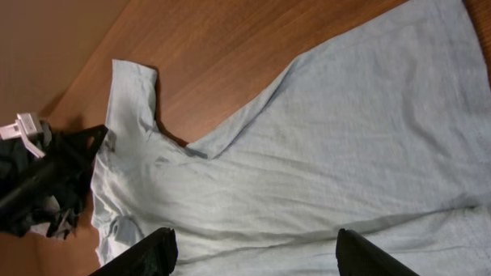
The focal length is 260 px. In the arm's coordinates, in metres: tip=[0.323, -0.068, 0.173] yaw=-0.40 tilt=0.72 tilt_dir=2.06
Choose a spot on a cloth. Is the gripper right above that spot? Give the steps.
Cloth: at (366, 149)
Going straight down, the gripper lands at: (367, 182)
Offset right in the image ≈ -0.002 m
Offset up in the image ≈ 0.031 m
Image right, in the arm's axes = (cos(yaw), sin(yaw)) = (cos(-0.40), sin(-0.40)) = (0.921, -0.389)
Image up, in the arm's axes = (-sin(yaw), cos(yaw)) = (0.389, 0.921)
Move = offset right × image right + offset up × image up = -0.002 × (0.921, -0.389) + 0.031 × (0.389, 0.921) = (0.010, 0.029) m
New position = tip + move = (0.323, -0.068) + (0.010, 0.029) = (0.333, -0.039) m
Length of the move = √(0.010² + 0.029²) = 0.031 m
Lined up (within 0.02 m)? 0.031 ≥ 0.02, so no
